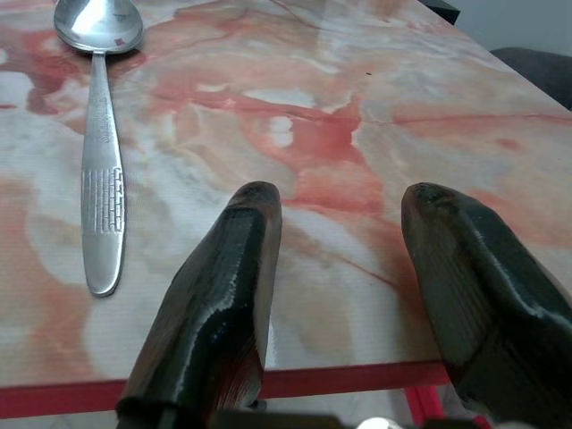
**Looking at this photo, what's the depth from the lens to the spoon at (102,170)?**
119 mm

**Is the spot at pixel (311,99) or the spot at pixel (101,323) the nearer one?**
The spot at pixel (101,323)

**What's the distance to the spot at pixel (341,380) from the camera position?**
91 mm

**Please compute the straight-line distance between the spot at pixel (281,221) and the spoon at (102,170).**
62 mm

